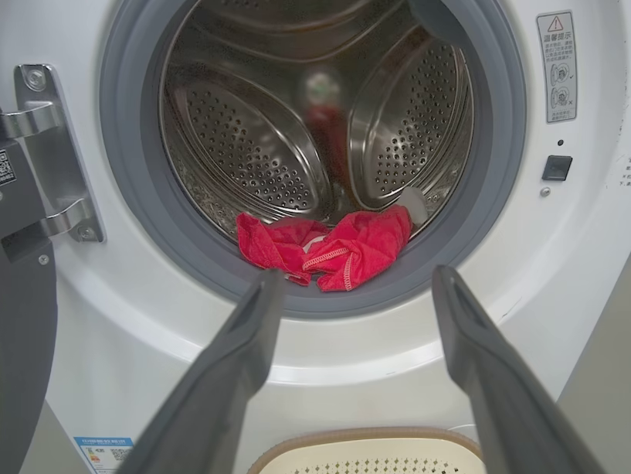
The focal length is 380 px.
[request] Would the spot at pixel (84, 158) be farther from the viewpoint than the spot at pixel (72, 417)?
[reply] Nope
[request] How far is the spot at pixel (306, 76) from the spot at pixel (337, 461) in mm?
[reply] 574
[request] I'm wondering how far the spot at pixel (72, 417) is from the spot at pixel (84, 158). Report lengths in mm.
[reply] 311
